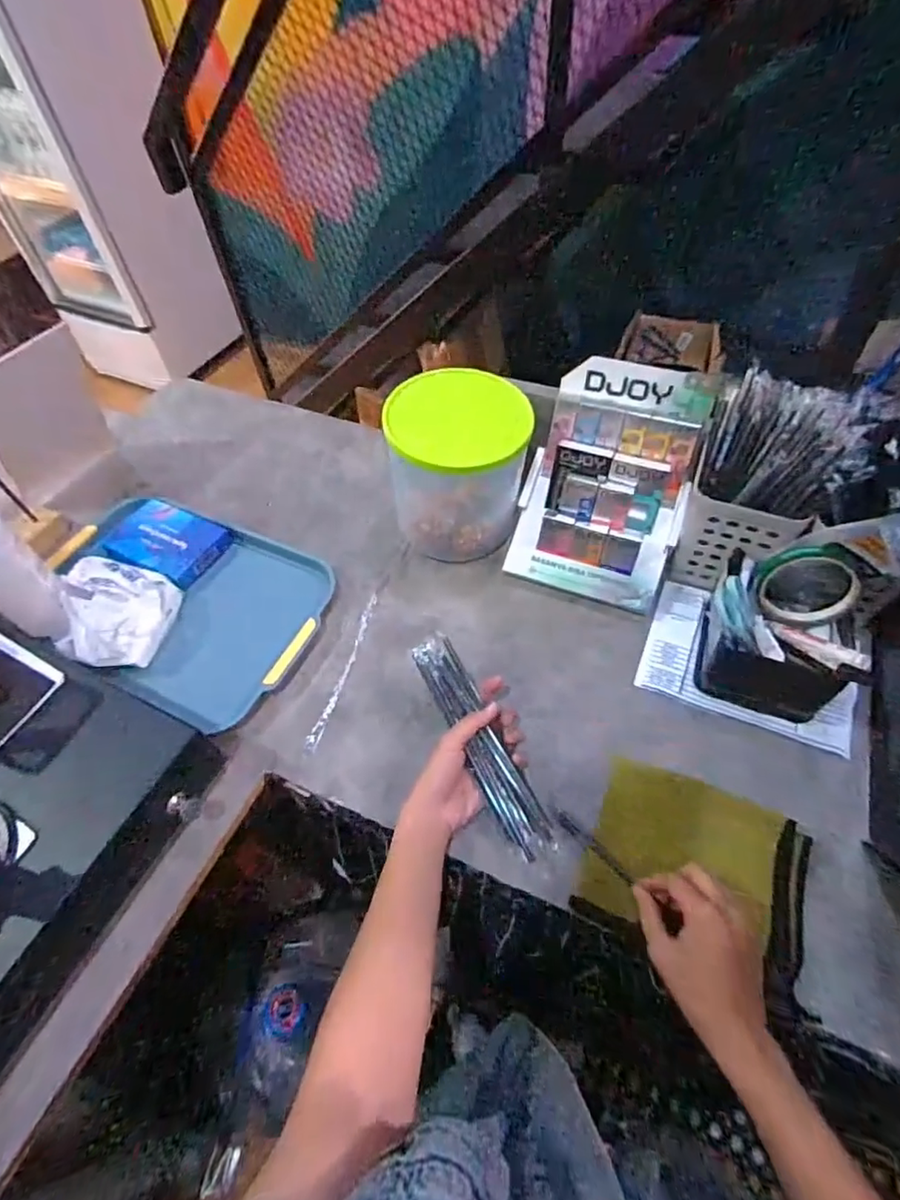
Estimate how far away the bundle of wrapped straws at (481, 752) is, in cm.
54.4
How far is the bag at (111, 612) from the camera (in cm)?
63.5
